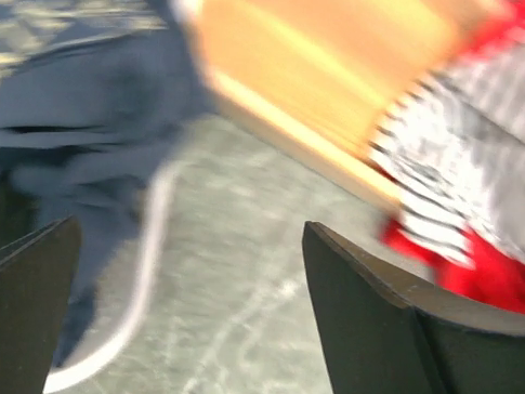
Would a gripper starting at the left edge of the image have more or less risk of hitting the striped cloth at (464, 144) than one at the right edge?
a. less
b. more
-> a
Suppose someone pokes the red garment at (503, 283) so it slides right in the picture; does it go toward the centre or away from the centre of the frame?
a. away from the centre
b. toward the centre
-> a
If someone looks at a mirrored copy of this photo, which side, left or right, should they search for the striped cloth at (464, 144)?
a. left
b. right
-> a
